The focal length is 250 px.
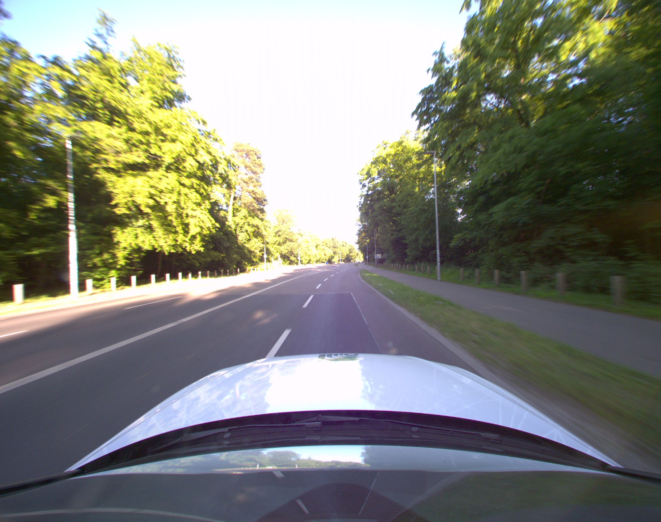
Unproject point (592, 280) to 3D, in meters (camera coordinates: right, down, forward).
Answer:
(8.38, 0.67, 8.05)

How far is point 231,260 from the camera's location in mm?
36737

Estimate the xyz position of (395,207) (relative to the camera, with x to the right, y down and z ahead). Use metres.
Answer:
(8.75, -7.48, 35.71)

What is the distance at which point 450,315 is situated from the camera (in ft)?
21.5

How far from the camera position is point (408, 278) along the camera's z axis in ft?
63.1

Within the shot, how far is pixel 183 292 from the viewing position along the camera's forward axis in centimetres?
1354

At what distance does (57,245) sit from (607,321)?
24.8 metres

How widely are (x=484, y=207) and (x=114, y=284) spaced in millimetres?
23851

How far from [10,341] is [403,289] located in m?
11.9

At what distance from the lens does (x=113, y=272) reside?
17.0 metres

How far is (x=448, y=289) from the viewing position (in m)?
11.8

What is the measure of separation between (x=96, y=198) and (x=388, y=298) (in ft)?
66.8

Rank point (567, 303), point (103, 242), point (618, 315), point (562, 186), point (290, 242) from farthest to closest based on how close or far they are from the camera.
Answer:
point (290, 242) → point (103, 242) → point (562, 186) → point (567, 303) → point (618, 315)

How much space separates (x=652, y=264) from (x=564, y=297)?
209 cm

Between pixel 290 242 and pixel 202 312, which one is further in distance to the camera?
pixel 290 242

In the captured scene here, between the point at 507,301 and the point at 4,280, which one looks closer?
the point at 507,301

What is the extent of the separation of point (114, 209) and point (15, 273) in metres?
6.65

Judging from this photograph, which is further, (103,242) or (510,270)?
(103,242)

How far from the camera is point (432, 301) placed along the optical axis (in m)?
8.36

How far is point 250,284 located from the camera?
18362mm

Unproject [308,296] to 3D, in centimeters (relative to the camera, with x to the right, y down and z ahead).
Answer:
(-120, 162, 1106)

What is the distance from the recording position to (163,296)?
11.7 metres

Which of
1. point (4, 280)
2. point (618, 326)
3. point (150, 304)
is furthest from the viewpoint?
point (4, 280)
